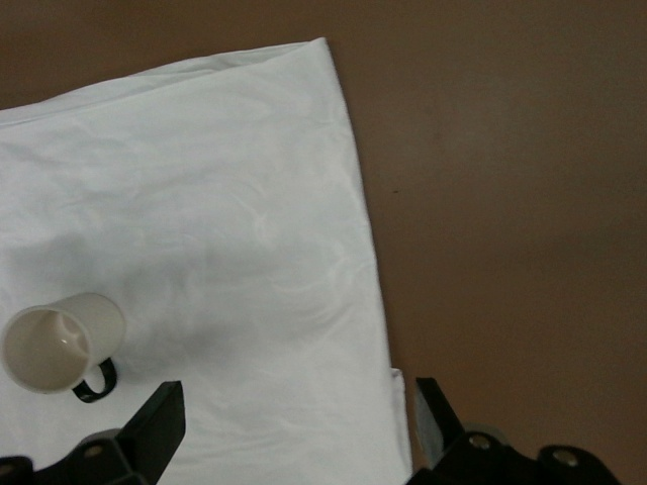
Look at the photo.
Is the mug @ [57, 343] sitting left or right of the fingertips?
Left

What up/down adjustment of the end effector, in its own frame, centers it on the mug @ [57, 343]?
9.6 centimeters down

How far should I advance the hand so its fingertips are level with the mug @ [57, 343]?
~30.2 centimeters

